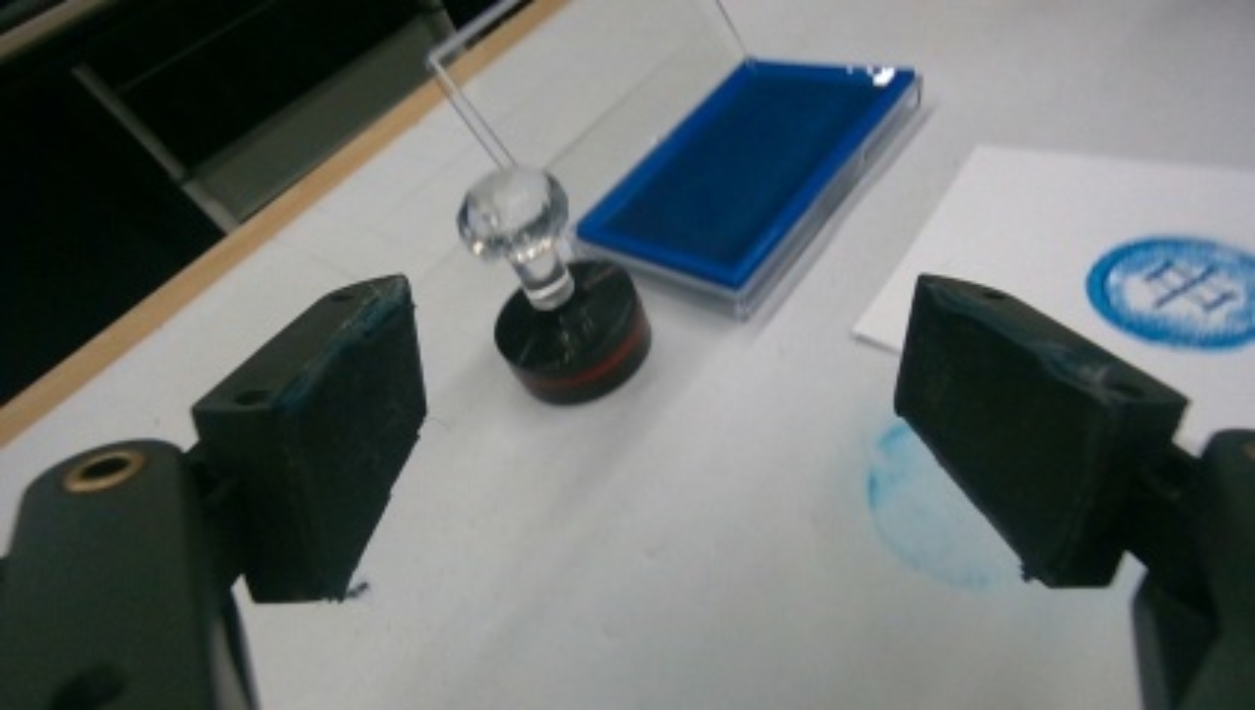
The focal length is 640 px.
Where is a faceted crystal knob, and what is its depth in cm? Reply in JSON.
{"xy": [510, 217], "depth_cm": 18.5}
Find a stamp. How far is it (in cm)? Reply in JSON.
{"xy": [1170, 285], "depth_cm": 18.3}
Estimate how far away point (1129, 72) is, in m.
0.246
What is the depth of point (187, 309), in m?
0.361
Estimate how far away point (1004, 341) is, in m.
0.082
